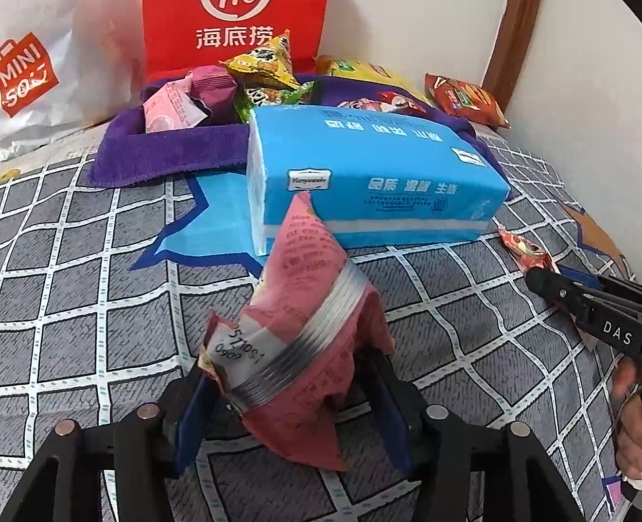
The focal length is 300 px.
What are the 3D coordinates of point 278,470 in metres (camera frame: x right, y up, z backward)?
(-0.013, -0.072, -0.084)

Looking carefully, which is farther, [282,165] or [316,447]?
[282,165]

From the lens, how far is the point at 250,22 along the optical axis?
272 mm

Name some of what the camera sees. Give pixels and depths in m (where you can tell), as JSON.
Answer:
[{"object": "red Hi bag", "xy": [235, 3]}, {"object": "blue tissue pack", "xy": [371, 173], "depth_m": 0.132}, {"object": "purple cloth nest", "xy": [162, 154], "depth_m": 0.172}, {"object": "puffy pink snack packet", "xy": [298, 324], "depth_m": 0.077}, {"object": "checked bedspread", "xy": [55, 310], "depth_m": 0.107}, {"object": "white Miniso bag", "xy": [31, 62]}]

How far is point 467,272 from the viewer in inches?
6.93

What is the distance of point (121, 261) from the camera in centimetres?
13.7

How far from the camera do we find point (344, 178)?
12.8 centimetres

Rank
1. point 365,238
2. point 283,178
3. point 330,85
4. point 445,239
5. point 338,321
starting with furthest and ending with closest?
point 330,85 → point 445,239 → point 365,238 → point 283,178 → point 338,321

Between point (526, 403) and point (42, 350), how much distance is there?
239 millimetres

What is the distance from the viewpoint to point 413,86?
0.427 m

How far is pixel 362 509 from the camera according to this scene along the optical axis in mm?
77

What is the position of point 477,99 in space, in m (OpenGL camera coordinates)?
(0.321, 0.325, -0.476)

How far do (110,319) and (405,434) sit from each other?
0.131 m

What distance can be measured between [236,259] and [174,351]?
6.0cm

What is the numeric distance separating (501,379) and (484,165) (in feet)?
0.422

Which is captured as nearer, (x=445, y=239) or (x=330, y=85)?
(x=445, y=239)

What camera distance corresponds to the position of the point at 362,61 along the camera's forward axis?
17.69 inches

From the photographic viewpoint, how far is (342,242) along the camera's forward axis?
0.532ft
